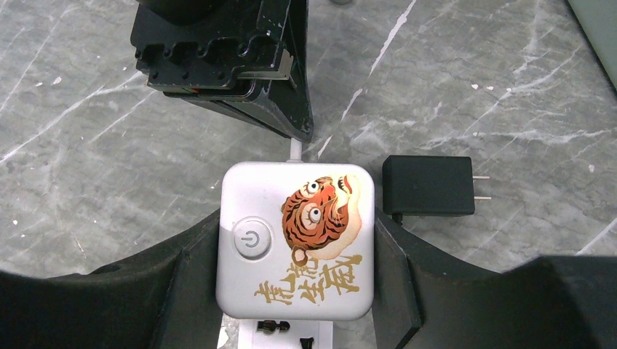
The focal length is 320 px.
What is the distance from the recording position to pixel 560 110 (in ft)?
0.715

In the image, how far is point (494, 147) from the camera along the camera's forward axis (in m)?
0.213

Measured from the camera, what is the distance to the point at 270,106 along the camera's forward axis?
14.2 cm

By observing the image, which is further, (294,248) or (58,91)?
(58,91)

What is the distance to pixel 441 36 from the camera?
230mm

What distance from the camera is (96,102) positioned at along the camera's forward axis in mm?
223

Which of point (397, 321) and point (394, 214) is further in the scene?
point (394, 214)

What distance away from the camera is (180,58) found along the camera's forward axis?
0.418ft

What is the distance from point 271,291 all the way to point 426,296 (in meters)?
0.058

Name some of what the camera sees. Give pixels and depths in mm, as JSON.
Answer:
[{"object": "black plug adapter", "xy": [429, 185], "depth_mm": 182}, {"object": "white square socket block", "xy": [296, 236], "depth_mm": 110}, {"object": "white outlet strip", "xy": [280, 331], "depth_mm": 181}]

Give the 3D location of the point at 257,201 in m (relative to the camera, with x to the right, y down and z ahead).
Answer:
(-0.020, 0.010, 0.112)

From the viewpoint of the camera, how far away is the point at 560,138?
0.214 meters

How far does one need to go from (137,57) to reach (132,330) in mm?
120

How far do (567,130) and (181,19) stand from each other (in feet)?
0.806

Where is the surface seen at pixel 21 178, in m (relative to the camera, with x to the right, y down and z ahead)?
(-0.199, 0.004, 0.213)

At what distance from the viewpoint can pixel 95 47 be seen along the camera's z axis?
0.232 metres

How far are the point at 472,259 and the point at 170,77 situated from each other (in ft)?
0.648
